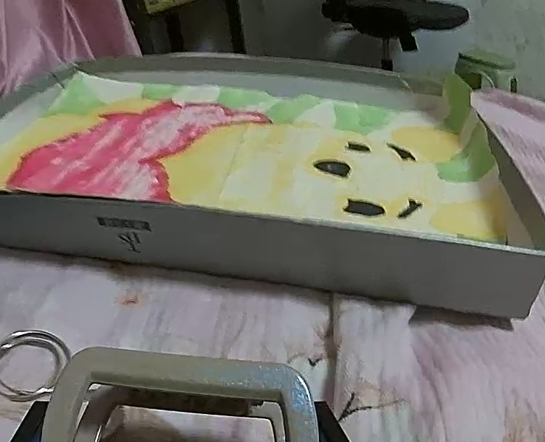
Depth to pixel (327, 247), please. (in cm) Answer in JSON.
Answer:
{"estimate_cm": 17.0}
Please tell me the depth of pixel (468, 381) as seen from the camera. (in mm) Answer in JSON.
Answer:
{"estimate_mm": 142}
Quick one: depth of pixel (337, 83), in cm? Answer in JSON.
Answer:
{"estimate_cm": 38.1}
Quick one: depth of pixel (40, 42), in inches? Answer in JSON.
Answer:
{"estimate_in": 32.8}
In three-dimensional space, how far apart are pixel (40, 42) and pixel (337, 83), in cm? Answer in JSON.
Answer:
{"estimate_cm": 75.2}
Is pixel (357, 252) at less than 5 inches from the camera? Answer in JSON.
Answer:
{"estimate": false}
